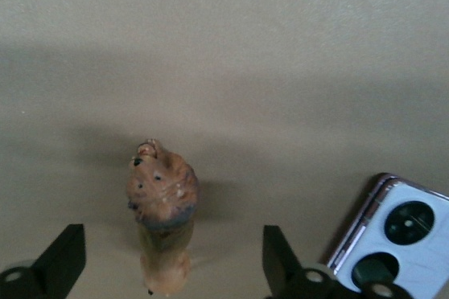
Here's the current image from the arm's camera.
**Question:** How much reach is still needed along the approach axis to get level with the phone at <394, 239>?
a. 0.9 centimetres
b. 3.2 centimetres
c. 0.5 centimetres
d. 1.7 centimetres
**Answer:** b

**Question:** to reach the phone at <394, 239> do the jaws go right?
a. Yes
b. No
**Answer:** a

